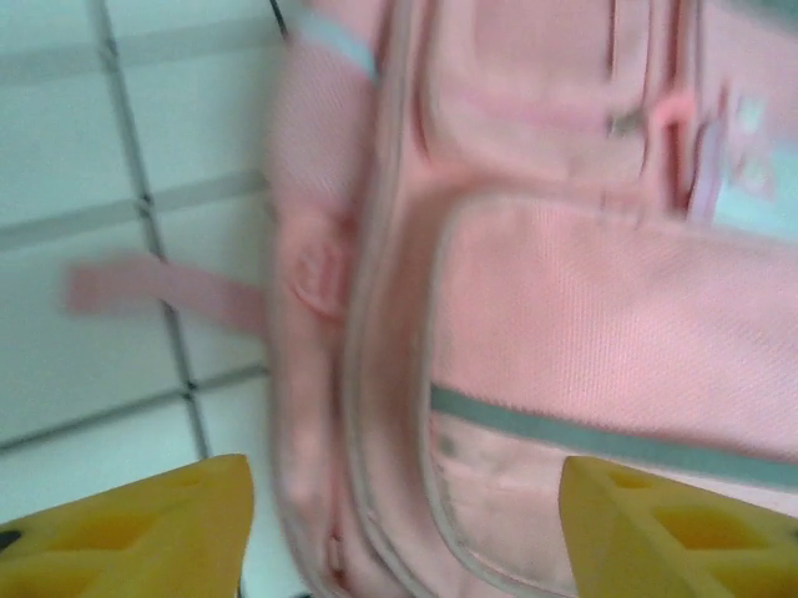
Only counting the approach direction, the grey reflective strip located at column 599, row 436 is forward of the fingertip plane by seven centimetres.
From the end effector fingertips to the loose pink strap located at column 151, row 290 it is nineteen centimetres.
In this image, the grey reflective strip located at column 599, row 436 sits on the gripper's right.
